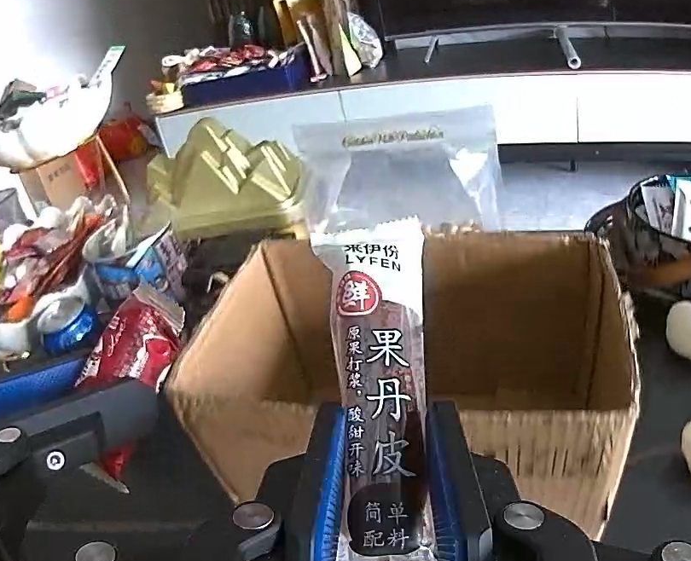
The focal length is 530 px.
camera depth of pixel 575,137: 127.7 cm
range to pixel 289,552: 7.5 cm
lens-to-pixel 689,204 distance: 40.1 cm
sensor-to-pixel 505,546 distance: 7.4 cm
estimated 3D distance, pixel 580,28 to pixel 58,124: 145.7 cm
Euclidean pixel 505,546–pixel 289,552: 3.4 cm
pixel 48,299 camera depth: 45.6 cm
pixel 58,124 depth: 49.5 cm
